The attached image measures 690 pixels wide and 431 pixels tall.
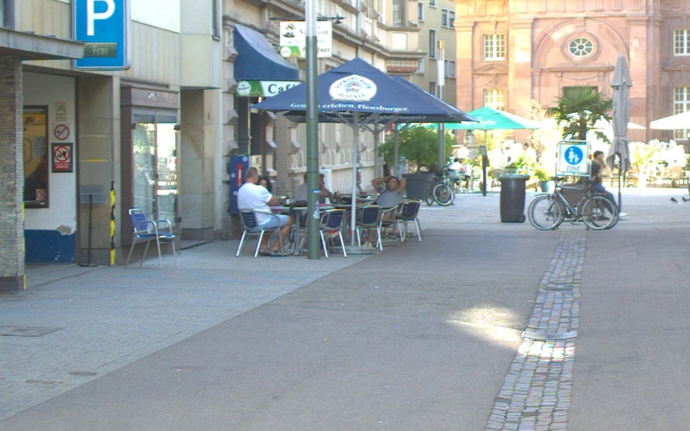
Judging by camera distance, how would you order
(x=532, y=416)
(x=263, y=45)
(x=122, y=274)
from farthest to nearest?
(x=263, y=45) → (x=122, y=274) → (x=532, y=416)

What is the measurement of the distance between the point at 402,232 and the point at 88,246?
9829 millimetres

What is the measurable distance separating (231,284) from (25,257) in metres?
2.70

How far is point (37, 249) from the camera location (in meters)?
20.3

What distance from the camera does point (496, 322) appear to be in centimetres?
1787

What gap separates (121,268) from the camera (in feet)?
79.4

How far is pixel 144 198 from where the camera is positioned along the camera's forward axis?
2522 centimetres

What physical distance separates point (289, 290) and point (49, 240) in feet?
17.3

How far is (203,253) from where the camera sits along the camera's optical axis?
28107mm

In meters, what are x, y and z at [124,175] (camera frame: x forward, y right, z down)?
(24.85, -2.97, -0.54)

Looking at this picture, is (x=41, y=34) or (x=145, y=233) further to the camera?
(x=145, y=233)

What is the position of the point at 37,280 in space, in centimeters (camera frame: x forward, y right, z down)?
(2025, -337, 70)

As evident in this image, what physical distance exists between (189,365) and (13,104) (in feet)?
23.6

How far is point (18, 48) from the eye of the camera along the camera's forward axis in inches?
687

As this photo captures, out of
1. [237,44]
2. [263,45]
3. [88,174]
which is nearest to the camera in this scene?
[88,174]

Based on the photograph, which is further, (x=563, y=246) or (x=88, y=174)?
(x=563, y=246)

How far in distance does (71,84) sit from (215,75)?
452cm

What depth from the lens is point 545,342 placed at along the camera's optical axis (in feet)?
54.6

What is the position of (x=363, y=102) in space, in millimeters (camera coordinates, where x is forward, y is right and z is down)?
(27680, 286, -1690)

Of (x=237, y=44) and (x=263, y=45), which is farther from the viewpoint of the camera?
(x=263, y=45)

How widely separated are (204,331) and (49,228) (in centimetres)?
925

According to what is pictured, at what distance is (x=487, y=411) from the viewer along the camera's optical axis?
1155cm

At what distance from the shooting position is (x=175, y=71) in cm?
2748
